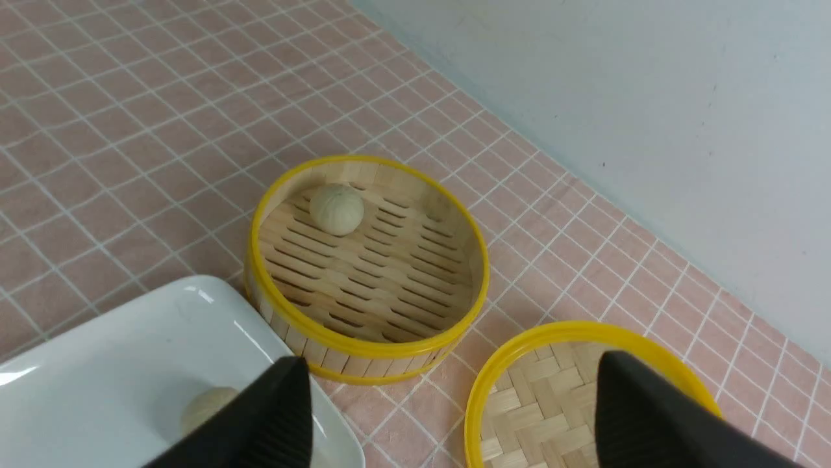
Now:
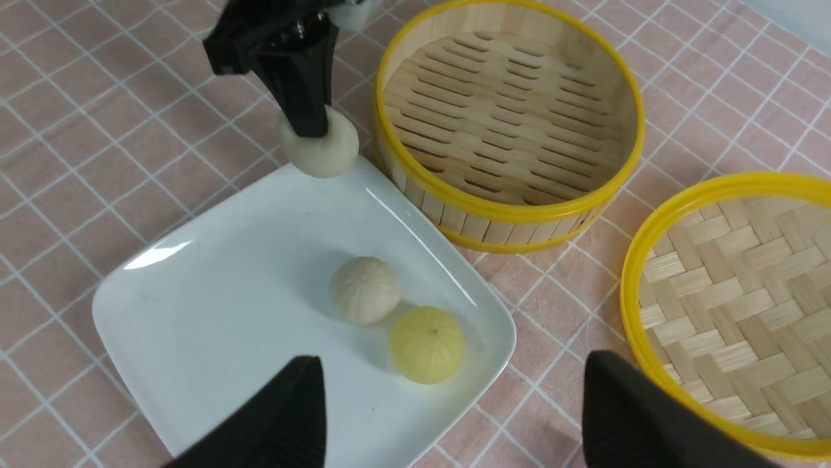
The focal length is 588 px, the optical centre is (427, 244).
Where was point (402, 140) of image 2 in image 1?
[273, 274]
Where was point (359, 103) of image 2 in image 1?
[234, 235]
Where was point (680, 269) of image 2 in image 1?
[517, 404]
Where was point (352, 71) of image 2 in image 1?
[231, 206]
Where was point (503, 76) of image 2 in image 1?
[372, 222]
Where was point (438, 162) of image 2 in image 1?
[306, 297]
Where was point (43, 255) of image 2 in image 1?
out of view
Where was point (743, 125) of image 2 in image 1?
[573, 277]
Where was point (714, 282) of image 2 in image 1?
[545, 417]
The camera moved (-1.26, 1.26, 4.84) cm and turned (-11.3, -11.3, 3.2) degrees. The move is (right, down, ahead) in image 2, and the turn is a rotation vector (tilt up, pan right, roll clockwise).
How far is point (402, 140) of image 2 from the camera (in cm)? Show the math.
Same point in image 1: (273, 274)
Lens distortion: small
With the camera's turn undone = (273, 274) rotated by (11.3, 11.3, -3.2) degrees = (390, 163)
Parallax in y = 163 - 140 = 23 px
Pixels from centre = 163 - 244 = -81 px
Depth = (focal length * move down - pixels from centre * move ahead) / parallax = (588 * 1.26 - (-81) * 4.84) / 23 = (740.88 - (-392.04)) / 23 = 1132.92 / 23 = 49.3 cm
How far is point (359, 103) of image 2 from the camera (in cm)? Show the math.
Same point in image 1: (234, 235)
Lens distortion: small
With the camera's turn undone = (234, 235) rotated by (11.3, 11.3, -3.2) degrees = (350, 127)
Parallax in y = 127 - 103 = 24 px
Pixels from centre = 127 - 244 = -117 px
Depth = (focal length * move down - pixels from centre * move ahead) / parallax = (588 * 1.26 - (-117) * 4.84) / 24 = (740.88 - (-566.28)) / 24 = 1307.16 / 24 = 54.5 cm
